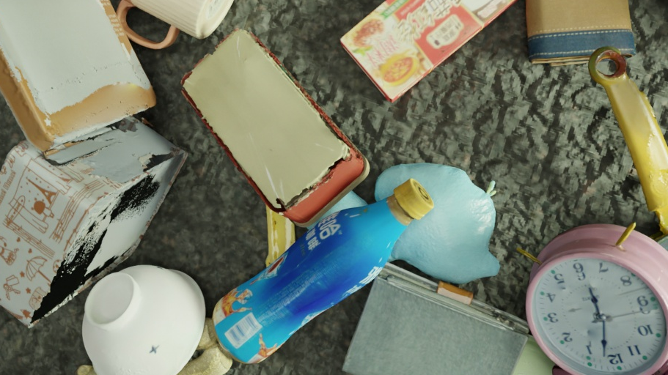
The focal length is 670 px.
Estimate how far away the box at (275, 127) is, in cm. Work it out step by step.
Edge pixels: (205, 56), (335, 204)
Actual size ≈ 17.0 cm
Apparent size = sqrt((335 - 205)^2 + (204 - 56)^2) = 197 px
Depth = focal length * actual size / apparent size = 670 * 17.0 / 197 = 57.8 cm
